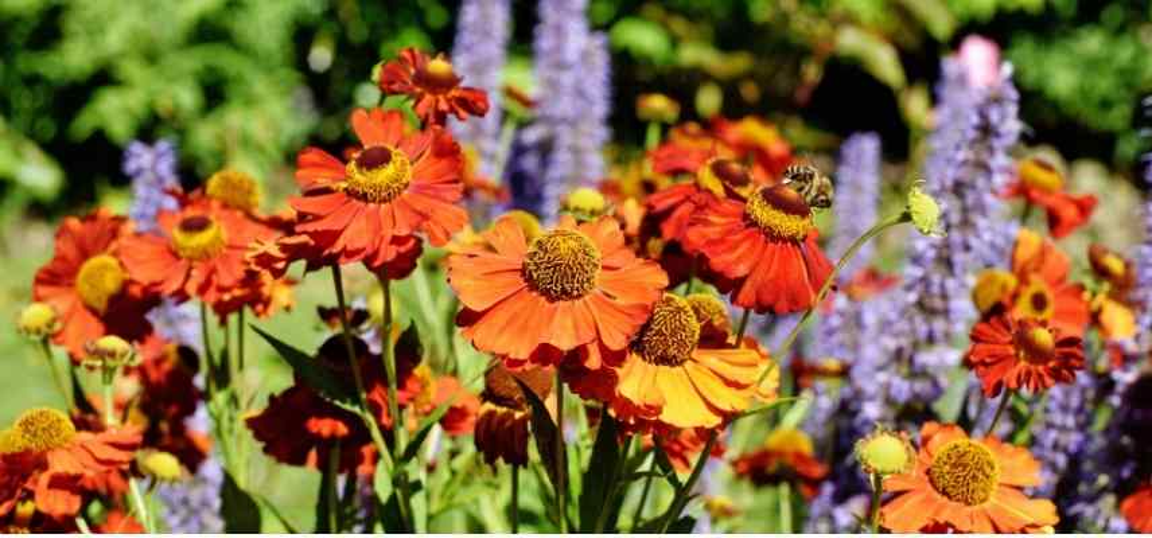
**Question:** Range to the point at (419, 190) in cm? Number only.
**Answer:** 53.0

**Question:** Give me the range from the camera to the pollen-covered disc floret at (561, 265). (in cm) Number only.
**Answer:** 50.5

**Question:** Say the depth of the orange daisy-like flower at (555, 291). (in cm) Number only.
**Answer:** 50.4

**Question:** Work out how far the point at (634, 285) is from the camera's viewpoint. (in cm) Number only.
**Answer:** 50.1

